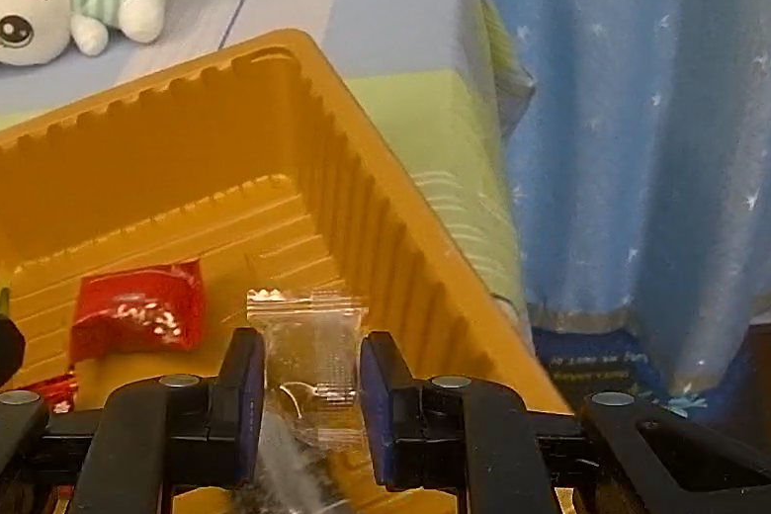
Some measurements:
Input: To centre the tray located at (117, 161) in a zoomed-in view, which direction should the view window pan, left or right?
Output: Left
Input: If this photo were printed on clear film and viewed from the back, would the red packet located at (141, 309) be on the left or right of the dark packet located at (295, 497)?
Output: Right
Input: With a horizontal ruler's zero at the left edge of the photo, which has the larger reading, the red packet located at (141, 309) or the dark packet located at (295, 497)?
Output: The dark packet
Input: With y measured downward from the top of the image, whose center has the higher y number, the dark packet located at (295, 497) or the red packet located at (141, 309)?
Output: The dark packet
